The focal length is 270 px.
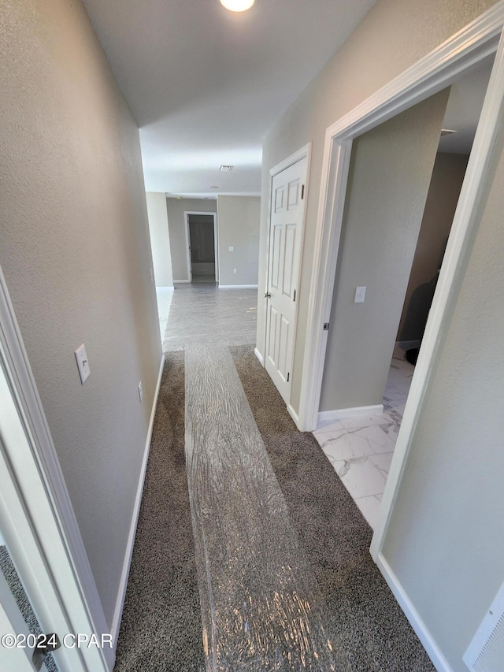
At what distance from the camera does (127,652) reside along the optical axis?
103 centimetres

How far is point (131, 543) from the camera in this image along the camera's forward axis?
137 centimetres

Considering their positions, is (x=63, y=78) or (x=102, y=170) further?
(x=102, y=170)

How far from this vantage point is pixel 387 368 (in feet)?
7.61

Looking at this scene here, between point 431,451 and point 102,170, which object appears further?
point 102,170

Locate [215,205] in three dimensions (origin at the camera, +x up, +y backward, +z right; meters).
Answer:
(3.84, -8.01, -1.08)

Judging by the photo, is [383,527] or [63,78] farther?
[383,527]

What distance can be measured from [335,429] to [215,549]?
1.26 metres

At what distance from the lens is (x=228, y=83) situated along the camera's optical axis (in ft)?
5.61

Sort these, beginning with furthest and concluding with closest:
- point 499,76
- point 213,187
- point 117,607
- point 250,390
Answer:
point 213,187, point 250,390, point 117,607, point 499,76

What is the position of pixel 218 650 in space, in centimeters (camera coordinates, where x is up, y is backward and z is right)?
(-120, -104, -13)

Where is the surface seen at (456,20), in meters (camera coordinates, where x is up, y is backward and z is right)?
(0.94, -0.82, 0.61)

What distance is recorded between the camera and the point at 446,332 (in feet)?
2.97

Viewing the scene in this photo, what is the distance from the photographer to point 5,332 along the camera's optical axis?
1.85 feet

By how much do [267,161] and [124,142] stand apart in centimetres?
136

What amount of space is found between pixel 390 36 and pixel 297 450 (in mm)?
2229

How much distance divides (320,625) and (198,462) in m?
1.06

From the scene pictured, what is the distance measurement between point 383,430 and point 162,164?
4.22 m

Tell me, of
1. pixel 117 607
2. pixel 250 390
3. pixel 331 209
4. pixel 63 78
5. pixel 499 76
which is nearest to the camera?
pixel 499 76

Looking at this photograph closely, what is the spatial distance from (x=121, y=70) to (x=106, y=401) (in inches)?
74.0

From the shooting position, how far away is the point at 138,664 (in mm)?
1005

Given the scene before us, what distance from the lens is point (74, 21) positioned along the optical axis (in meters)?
1.03

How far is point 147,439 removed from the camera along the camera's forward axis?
2.02 m
